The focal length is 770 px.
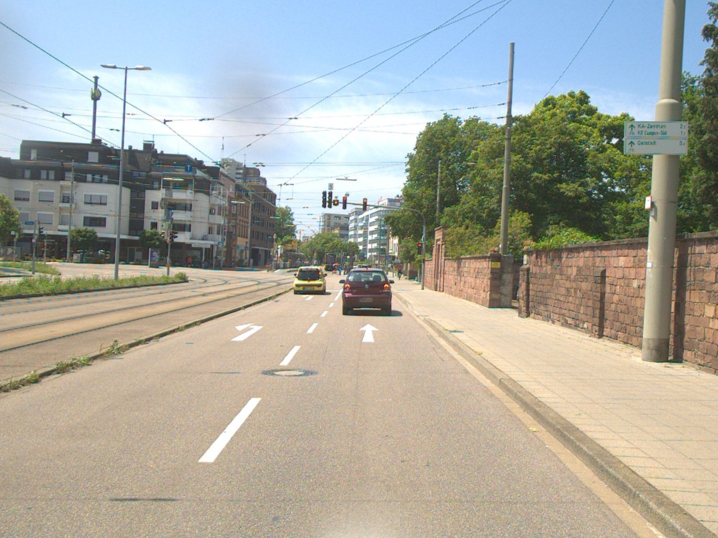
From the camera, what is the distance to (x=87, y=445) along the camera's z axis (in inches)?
252

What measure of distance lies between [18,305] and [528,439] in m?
19.5

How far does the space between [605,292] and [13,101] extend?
18.2 m

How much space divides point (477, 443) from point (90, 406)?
408 cm

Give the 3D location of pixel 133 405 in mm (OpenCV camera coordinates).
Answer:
(-2376, 1374, 8223)

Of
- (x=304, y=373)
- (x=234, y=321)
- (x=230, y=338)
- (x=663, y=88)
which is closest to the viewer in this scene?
(x=304, y=373)

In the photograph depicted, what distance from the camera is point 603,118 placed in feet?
190

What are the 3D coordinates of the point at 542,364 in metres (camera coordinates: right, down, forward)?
(2.69, 1.33, 11.19)

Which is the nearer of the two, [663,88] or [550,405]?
[550,405]

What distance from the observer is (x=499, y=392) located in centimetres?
929

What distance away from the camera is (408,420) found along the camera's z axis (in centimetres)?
749

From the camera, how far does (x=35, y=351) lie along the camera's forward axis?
1236cm

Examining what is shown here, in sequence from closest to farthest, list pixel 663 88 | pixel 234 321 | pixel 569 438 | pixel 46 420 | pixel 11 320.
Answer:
pixel 569 438
pixel 46 420
pixel 663 88
pixel 11 320
pixel 234 321

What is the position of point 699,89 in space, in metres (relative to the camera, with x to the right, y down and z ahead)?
(10.47, -5.27, 23.28)

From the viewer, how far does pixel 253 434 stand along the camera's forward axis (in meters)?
6.85

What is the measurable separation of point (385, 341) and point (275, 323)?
543cm

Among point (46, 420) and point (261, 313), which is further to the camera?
point (261, 313)

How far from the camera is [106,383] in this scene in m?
9.71

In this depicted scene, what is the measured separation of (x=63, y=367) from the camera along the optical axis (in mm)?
10989

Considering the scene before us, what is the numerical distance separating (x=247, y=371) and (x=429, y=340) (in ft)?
18.8

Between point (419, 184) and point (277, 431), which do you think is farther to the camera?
point (419, 184)

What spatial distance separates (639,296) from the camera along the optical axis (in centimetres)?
1406

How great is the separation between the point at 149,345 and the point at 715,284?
977cm
